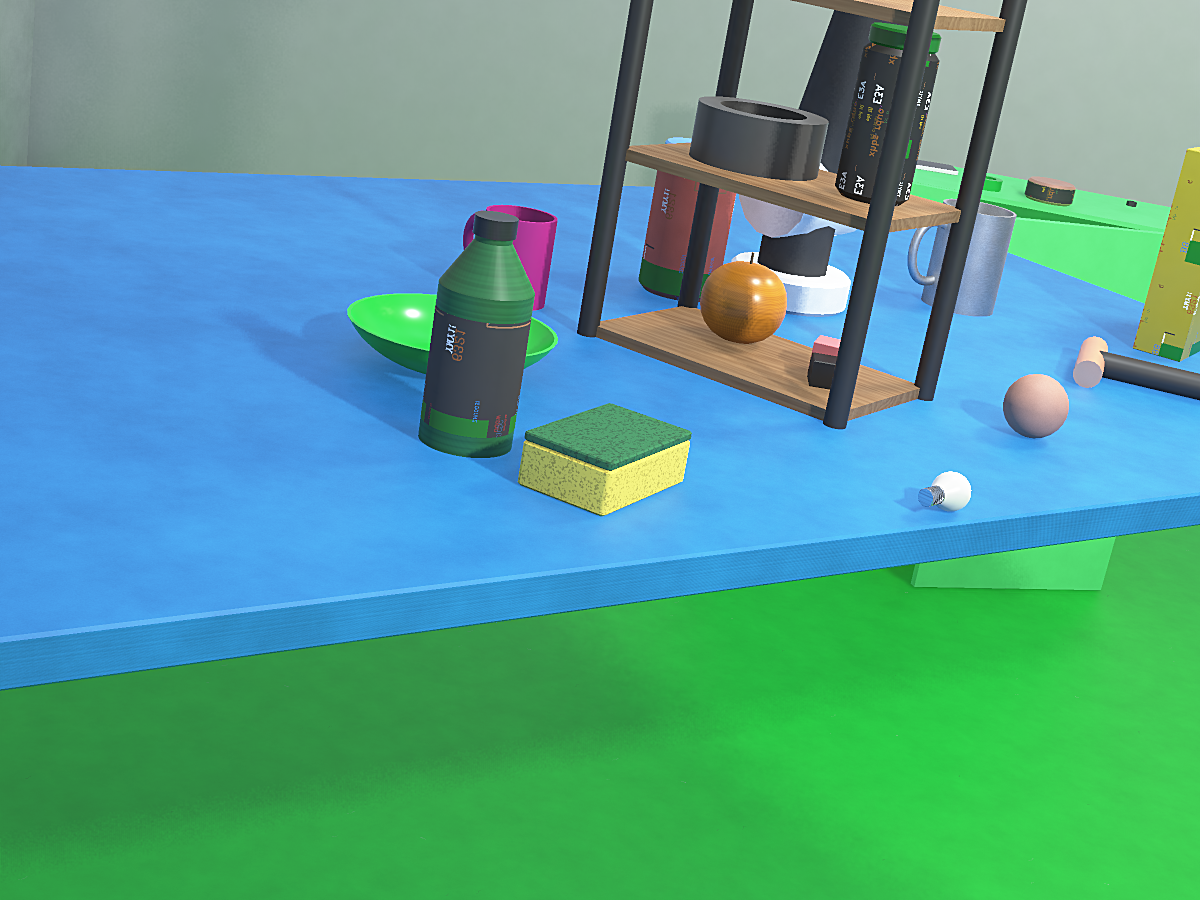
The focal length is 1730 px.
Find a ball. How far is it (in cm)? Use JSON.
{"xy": [1035, 406], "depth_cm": 142.3}
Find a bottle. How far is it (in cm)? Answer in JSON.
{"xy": [478, 345], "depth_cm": 116.4}
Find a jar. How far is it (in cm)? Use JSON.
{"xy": [877, 113], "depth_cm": 138.6}
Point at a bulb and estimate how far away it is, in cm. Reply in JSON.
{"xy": [946, 492], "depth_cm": 122.7}
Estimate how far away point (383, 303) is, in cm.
142.0
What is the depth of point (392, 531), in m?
1.048
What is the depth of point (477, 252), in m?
1.162
